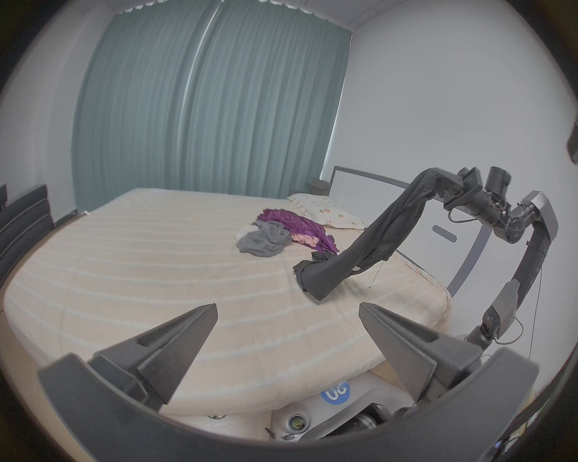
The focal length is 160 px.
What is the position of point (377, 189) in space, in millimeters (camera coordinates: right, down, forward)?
(688, -318, 1079)

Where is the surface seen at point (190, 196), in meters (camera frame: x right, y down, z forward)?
(-0.805, -0.284, 1.133)

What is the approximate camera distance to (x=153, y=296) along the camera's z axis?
0.323 meters

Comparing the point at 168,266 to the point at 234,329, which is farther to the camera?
the point at 168,266

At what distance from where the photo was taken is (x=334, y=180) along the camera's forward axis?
1.579m

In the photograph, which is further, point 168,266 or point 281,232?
point 281,232

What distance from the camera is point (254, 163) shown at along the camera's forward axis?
1613mm

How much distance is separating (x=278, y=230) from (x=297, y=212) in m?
0.655

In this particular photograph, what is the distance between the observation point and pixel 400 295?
1.742 feet

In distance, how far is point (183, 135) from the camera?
1.244 m

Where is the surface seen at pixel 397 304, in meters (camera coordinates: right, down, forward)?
(0.412, 0.278, 0.483)

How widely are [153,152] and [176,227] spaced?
4.276 ft

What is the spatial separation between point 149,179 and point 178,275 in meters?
1.625

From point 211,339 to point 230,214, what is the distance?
30.79 inches

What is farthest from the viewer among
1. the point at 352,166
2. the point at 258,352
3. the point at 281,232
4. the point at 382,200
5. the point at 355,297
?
the point at 352,166

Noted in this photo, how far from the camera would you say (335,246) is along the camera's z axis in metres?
0.792

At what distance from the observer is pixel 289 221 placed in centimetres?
72.7

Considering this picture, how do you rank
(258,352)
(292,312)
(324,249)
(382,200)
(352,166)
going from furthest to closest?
(352,166) > (382,200) > (324,249) > (292,312) > (258,352)

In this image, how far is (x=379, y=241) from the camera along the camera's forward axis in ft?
1.077

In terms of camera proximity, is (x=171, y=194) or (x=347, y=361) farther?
(x=171, y=194)

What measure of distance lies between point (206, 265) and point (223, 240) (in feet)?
0.594

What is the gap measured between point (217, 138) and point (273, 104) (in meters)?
0.688

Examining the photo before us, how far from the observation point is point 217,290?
0.414 metres
